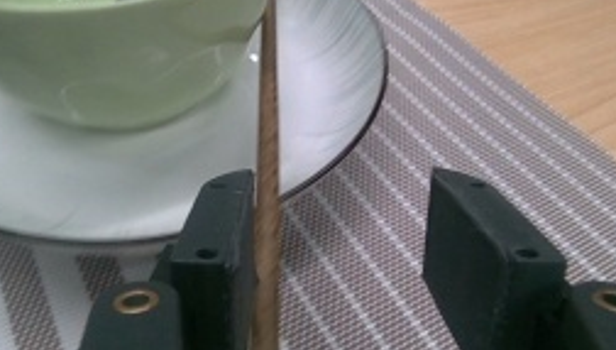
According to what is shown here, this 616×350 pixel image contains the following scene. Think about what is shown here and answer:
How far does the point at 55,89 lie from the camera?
6.11 inches

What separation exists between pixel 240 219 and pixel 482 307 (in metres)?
0.039

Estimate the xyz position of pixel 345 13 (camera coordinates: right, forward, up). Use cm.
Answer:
(1.5, 22.2, 6.7)

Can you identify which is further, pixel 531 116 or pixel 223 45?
pixel 531 116

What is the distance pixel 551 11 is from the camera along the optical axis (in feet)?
0.945

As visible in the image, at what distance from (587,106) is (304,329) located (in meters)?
0.165

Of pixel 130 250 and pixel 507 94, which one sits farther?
pixel 507 94

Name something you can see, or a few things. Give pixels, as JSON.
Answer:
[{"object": "chopstick", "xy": [262, 258]}]

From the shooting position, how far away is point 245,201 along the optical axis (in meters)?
0.090

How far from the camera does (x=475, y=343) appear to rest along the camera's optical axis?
0.274 ft

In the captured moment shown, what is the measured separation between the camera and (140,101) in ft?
0.552

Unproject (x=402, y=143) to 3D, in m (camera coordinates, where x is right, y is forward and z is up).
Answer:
(0.037, 0.212, 0.013)

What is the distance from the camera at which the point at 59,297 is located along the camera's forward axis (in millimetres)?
157

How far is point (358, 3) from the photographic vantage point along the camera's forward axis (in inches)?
8.55

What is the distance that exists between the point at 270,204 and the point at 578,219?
5.07 inches

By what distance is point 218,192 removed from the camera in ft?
0.305

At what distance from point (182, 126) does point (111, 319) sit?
14.0cm

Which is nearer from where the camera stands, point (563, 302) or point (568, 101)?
point (563, 302)
